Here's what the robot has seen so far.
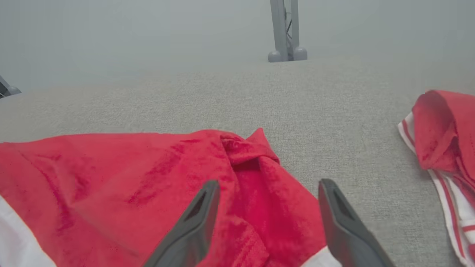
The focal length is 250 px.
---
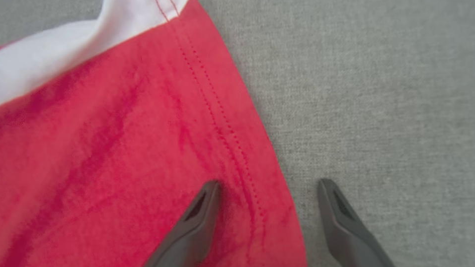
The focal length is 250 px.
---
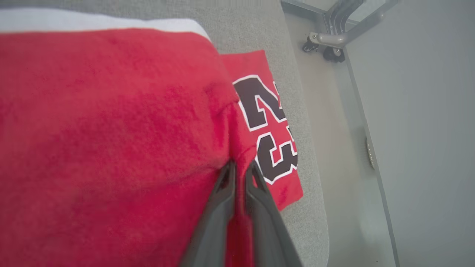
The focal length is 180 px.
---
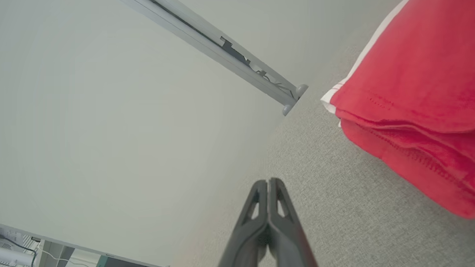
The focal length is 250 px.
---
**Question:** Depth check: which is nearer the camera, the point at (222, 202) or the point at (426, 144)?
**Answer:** the point at (426, 144)

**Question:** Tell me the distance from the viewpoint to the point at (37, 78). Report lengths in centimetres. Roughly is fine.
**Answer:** 69 centimeters

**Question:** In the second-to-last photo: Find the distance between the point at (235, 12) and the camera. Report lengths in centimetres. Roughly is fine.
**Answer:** 20 centimeters

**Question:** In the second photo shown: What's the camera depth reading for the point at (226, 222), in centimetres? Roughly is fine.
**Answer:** 9 centimeters

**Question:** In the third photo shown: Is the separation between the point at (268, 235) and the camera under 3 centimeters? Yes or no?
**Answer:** no

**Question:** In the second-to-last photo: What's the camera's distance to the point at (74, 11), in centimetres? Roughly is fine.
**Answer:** 13 centimeters

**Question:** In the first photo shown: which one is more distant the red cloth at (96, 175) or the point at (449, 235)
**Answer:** the red cloth at (96, 175)

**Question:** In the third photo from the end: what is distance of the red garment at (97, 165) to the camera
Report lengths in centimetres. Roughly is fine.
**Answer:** 11 centimeters

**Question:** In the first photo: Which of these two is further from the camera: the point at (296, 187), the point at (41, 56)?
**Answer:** the point at (41, 56)

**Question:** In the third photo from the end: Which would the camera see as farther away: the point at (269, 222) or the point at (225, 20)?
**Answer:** the point at (225, 20)

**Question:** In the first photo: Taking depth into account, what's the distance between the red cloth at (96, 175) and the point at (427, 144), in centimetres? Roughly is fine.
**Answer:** 26 centimeters

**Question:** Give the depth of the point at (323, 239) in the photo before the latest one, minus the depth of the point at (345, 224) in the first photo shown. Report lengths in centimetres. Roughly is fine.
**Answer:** 13 centimeters

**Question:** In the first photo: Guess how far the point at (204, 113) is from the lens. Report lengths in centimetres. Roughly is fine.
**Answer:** 31 centimeters

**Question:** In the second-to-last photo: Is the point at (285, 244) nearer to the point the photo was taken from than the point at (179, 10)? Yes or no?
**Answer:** yes

